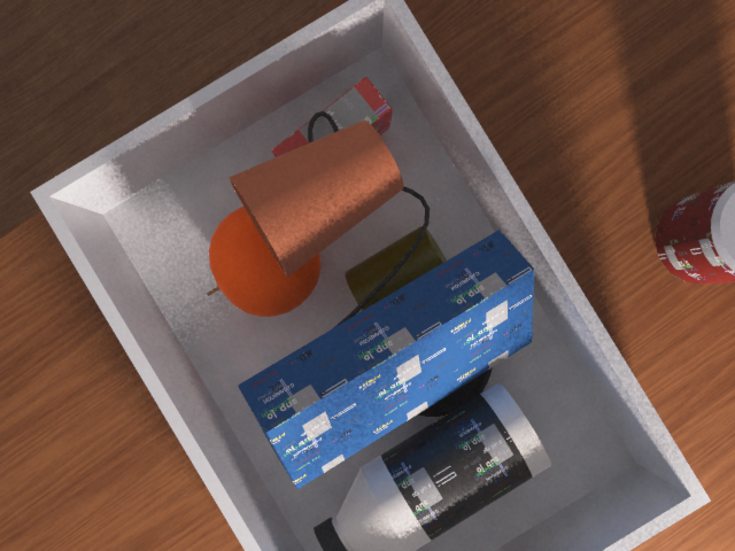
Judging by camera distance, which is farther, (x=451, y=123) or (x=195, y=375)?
(x=195, y=375)

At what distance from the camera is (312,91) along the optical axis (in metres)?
0.701

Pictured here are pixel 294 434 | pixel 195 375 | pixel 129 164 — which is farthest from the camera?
pixel 195 375

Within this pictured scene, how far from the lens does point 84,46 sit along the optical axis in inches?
58.84

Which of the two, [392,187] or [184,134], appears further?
[184,134]

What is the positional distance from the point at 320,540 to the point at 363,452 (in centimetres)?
9.1

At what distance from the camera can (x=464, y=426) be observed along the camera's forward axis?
24.19 inches

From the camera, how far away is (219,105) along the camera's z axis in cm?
60.6

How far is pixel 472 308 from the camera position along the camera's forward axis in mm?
554

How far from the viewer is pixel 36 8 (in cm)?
149.6

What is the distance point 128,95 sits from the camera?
1492mm

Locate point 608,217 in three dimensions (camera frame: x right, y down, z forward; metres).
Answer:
(0.180, -0.043, 0.701)

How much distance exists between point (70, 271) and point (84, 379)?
81mm

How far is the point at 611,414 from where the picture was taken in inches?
26.67

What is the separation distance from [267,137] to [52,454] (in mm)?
284

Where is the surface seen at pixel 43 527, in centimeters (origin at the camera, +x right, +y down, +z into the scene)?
(-24.0, 18.6, 69.5)

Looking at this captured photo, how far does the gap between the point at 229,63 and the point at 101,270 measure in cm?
95.6
